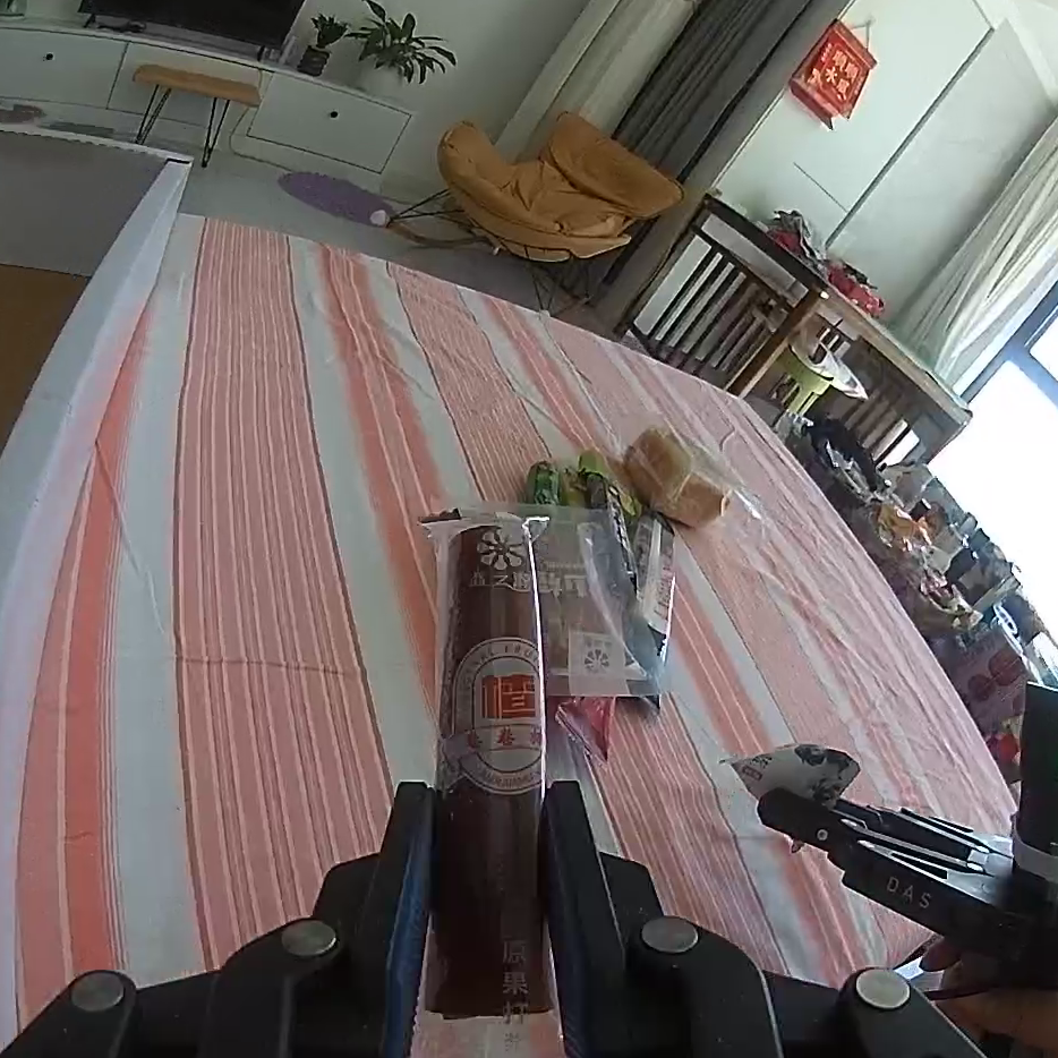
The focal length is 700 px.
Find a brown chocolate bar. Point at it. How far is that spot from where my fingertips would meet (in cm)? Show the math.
Where the fingertips would meet: at (483, 807), depth ≈ 13.1 cm
Brown chocolate bar: at (491, 687), depth ≈ 12.3 cm
Forward = object depth - fingertip depth = 12.3 - 13.1 = -0.8 cm
Right of the fingertips ≈ 0.1 cm
Down from the fingertips ≈ -2.4 cm
Total distance = sqrt(forward^2 + right^2 + down^2) = sqrt((-0.8)^2 + 0.1^2 + (-2.4)^2) = 2.5 cm
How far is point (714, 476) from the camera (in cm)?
51.7
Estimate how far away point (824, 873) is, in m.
0.365
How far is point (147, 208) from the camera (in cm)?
28.0
